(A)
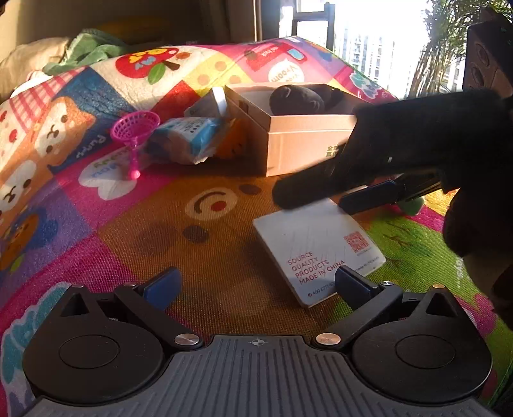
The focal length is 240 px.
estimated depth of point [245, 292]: 15.2 cm
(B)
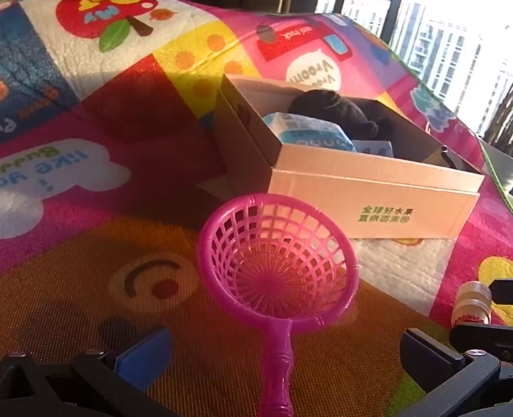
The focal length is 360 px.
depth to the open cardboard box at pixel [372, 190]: 23.8 cm
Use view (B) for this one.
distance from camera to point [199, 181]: 29.5 cm
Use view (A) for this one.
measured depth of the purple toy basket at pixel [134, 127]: 33.8 cm
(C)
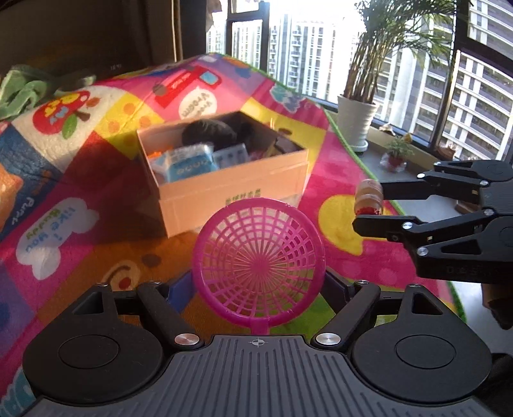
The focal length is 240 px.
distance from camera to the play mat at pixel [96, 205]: 30.2 cm
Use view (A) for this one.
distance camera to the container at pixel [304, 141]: 24.8 cm
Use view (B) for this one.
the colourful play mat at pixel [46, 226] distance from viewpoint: 20.9 cm
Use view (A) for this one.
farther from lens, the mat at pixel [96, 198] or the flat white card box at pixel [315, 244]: the mat
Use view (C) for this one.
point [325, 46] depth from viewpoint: 196.1 cm
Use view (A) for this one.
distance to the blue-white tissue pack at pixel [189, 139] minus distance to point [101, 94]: -8.8 cm
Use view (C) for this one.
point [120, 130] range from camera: 36.7 cm
